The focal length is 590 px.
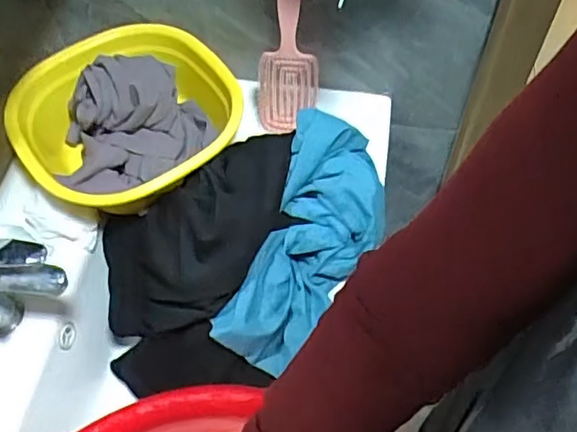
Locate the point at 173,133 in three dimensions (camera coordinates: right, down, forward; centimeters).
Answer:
(-14.8, -10.7, 75.9)

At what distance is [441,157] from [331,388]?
644 mm

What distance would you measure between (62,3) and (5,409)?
0.510 m

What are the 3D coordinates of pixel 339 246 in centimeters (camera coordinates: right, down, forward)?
(5.6, 3.4, 64.9)

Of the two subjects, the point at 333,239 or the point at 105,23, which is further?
the point at 105,23

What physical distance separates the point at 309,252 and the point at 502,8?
372 millimetres

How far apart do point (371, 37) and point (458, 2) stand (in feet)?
0.386

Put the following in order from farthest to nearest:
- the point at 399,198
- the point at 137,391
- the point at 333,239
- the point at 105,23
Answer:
the point at 399,198 > the point at 105,23 > the point at 137,391 > the point at 333,239

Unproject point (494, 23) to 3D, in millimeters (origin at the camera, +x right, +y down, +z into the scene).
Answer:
(253, -236, 713)

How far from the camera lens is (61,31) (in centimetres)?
82.7

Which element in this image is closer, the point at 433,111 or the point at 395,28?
the point at 395,28

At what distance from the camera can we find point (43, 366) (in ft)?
2.057

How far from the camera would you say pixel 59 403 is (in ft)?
2.391

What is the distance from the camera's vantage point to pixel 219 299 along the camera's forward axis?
25.10 inches

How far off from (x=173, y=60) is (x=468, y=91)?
408 millimetres

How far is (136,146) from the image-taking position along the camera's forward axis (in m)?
0.720

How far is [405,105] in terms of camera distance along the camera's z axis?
840 mm

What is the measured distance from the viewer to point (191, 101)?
2.624ft

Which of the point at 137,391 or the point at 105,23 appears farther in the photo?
the point at 105,23

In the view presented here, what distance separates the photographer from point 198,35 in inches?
31.12

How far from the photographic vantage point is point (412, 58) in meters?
0.767

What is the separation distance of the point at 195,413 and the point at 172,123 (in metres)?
0.402

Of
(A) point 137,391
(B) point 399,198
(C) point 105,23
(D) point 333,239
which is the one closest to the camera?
(D) point 333,239
